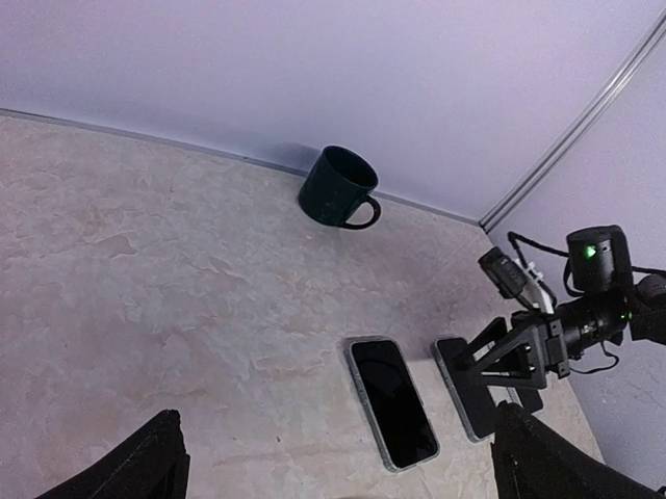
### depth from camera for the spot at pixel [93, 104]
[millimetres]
410

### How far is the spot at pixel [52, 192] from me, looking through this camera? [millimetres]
313

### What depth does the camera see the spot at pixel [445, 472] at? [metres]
0.343

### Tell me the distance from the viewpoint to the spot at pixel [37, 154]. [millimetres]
328

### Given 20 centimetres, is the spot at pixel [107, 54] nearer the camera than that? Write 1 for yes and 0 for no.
0

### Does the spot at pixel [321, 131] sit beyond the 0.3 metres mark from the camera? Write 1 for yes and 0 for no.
1

